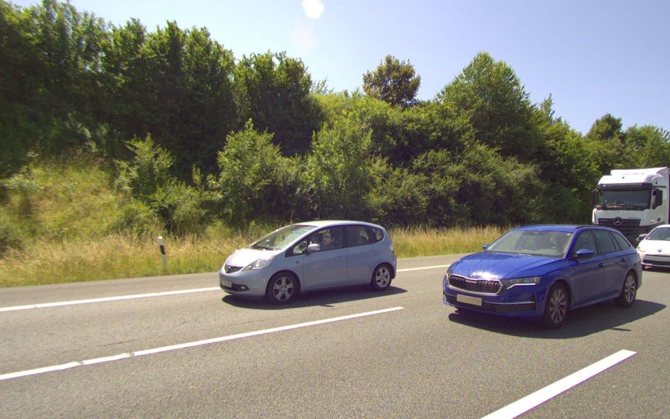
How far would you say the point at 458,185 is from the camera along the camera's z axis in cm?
2674

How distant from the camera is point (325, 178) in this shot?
20199 millimetres

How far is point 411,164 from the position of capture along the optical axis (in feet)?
100

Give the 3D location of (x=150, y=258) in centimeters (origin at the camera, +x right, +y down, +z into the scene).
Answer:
(-516, 132, 1231)

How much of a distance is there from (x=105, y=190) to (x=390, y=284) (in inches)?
547

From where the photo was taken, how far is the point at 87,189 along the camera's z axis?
1761cm

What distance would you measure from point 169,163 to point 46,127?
5769 millimetres

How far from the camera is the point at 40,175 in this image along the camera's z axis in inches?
687

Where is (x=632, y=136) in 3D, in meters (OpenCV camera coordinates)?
(45.14, -10.63, 63.30)

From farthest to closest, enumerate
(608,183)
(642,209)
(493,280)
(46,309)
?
1. (608,183)
2. (642,209)
3. (46,309)
4. (493,280)

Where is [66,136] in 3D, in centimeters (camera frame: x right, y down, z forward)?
(-1189, -309, 1975)

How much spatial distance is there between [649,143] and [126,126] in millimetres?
67924

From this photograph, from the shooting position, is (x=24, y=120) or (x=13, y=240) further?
(x=24, y=120)

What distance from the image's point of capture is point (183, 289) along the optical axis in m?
9.35

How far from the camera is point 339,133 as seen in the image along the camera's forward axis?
68.0 feet

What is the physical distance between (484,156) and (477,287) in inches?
1011

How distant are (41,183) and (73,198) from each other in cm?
111

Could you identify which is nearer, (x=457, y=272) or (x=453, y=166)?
(x=457, y=272)

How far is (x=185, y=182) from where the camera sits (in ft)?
69.5

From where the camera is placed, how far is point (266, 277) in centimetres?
765

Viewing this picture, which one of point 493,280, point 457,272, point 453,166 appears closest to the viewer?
point 493,280

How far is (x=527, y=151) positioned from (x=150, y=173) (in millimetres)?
28476

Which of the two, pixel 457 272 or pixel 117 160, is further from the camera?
pixel 117 160
